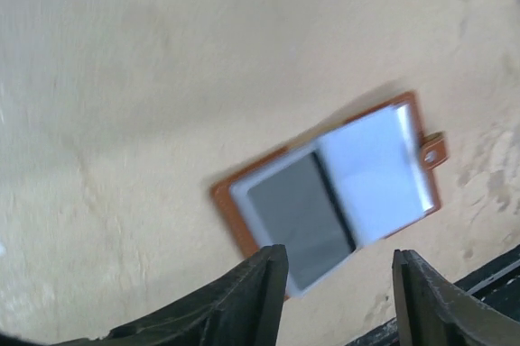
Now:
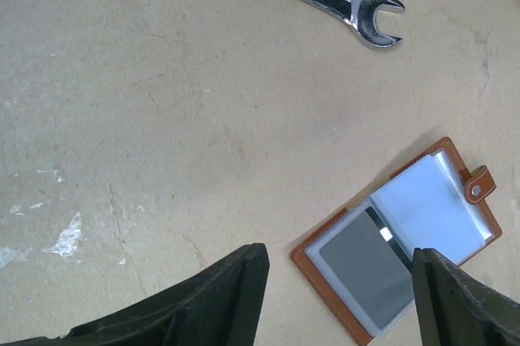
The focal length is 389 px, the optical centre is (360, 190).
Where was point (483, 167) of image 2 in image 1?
[442, 133]
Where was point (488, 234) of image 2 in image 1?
[430, 206]
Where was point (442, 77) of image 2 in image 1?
[419, 25]
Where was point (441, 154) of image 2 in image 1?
[402, 109]
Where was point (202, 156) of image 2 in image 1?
[110, 36]
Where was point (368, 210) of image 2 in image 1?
[312, 155]
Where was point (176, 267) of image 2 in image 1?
[47, 179]
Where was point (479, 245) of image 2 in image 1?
[418, 215]
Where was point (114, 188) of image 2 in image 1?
out of view
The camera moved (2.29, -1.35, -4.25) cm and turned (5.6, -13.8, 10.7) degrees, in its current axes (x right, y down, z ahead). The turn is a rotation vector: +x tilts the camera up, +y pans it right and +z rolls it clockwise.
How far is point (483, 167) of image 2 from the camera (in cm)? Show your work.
In image 1: (442, 133)
Lens distortion: small
Without the rotation = (442, 133) rotated by (-5.6, 13.8, -10.7) degrees = (535, 144)
Disparity in x = 535 - 483 = 52 px
Pixels from centre = 535 - 360 = 175 px
Depth = (focal length × move right - pixels from centre × move ahead) / disparity = (389 × 2.29 - 175 × (-4.25)) / 52 = (890.81 - (-743.75)) / 52 = 1634.56 / 52 = 31.4 cm
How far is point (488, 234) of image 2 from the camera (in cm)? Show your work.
In image 1: (430, 206)
Lens distortion: small
Without the rotation = (430, 206) rotated by (-5.6, 13.8, -10.7) degrees = (539, 223)
Disparity in x = 539 - 488 = 51 px
Pixels from centre = 539 - 360 = 179 px
Depth = (focal length × move right - pixels from centre × move ahead) / disparity = (389 × 2.29 - 179 × (-4.25)) / 51 = (890.81 - (-760.75)) / 51 = 1651.56 / 51 = 32.4 cm
